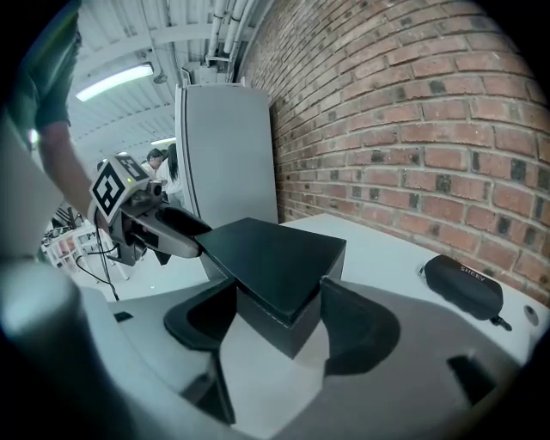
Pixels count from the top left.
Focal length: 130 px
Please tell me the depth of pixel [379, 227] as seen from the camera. Relative to the camera, pixel [379, 227] sits at a depth of 35.4 centimetres.
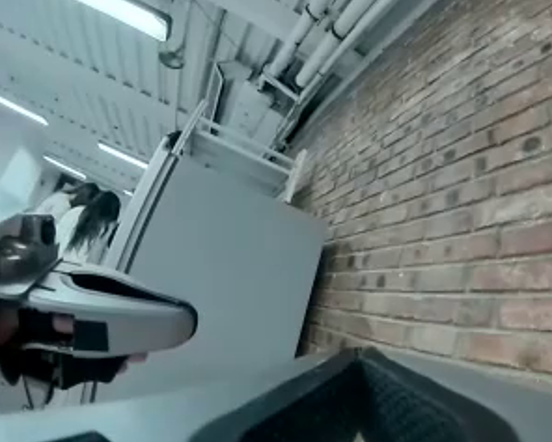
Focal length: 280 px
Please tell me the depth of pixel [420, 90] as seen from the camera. Relative to the camera, pixel [420, 90] sits at a depth of 79.0 centimetres.
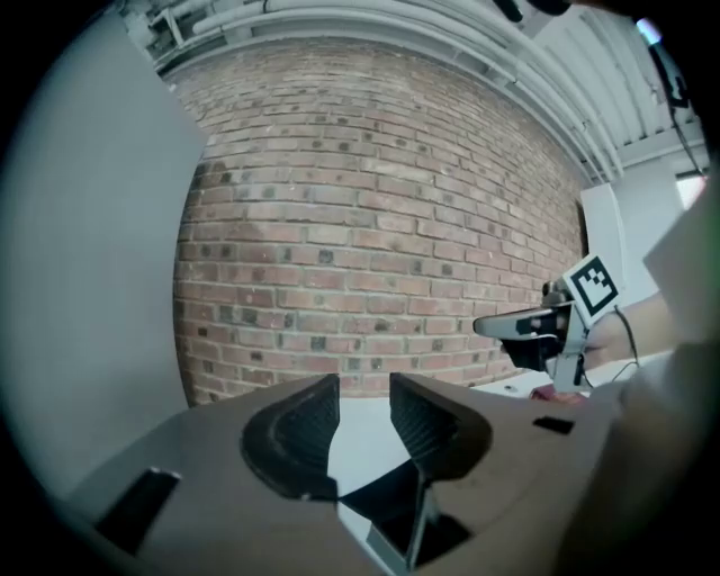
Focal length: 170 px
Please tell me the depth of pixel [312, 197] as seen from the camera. Relative to the camera, pixel [312, 197] sits at a depth of 43.3 centimetres.
